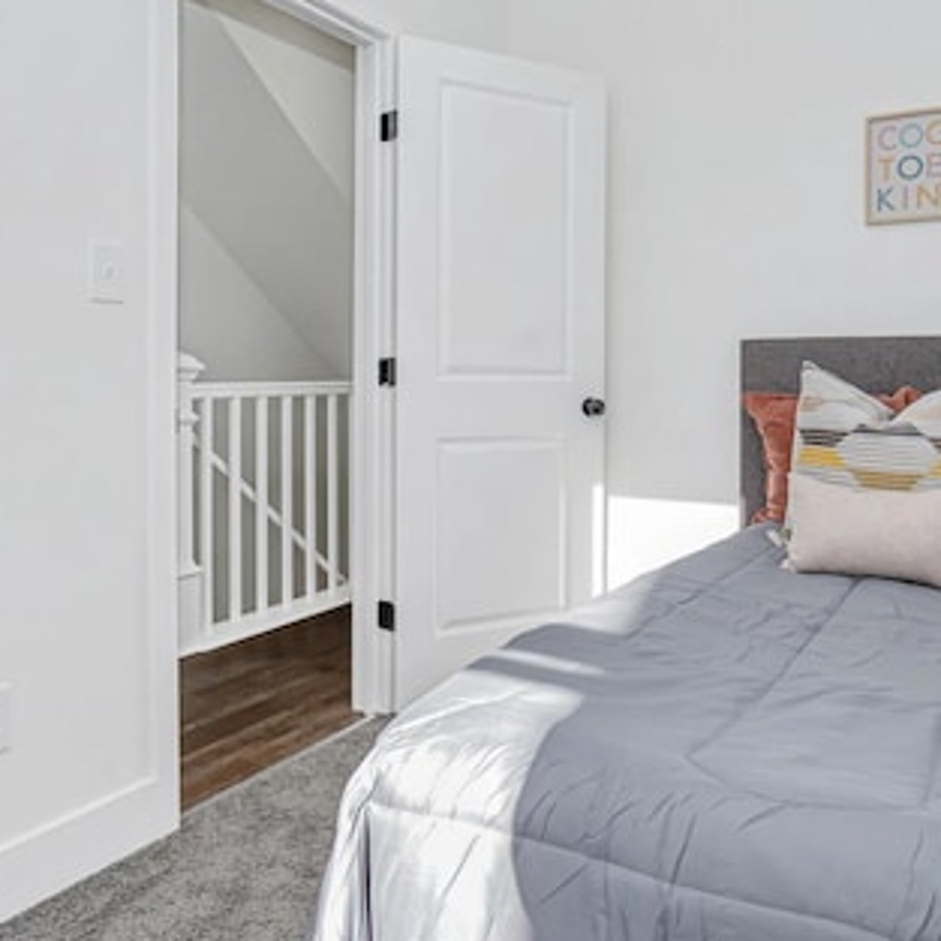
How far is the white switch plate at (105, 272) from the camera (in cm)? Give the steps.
Endpoints: (107, 240), (106, 304)
Real size ≈ 13.5 cm
Size in pixels = √((107 − 106)² + (304 − 240)²) = 64 px
Focal length ≈ 950 px
Depth = focal length × real size ÷ size in pixels = 950 × 13.5 ÷ 64 = 200.4 cm
